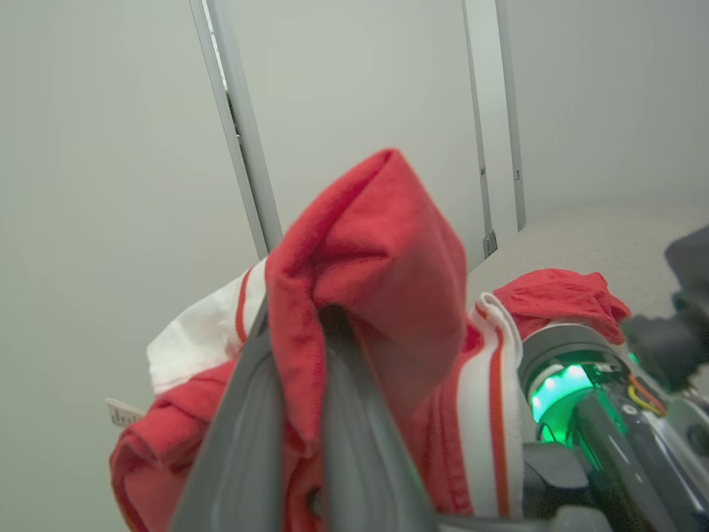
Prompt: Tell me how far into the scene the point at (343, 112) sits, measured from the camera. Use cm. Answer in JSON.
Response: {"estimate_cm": 86.2}

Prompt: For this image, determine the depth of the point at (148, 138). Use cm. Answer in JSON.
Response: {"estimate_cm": 53.5}

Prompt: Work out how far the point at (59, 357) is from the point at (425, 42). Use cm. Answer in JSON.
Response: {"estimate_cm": 121.1}

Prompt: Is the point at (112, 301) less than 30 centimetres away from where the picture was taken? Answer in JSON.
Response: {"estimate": false}

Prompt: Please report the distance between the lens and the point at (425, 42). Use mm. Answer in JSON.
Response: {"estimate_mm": 1096}

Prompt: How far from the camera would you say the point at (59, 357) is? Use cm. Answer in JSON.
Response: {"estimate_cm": 46.0}

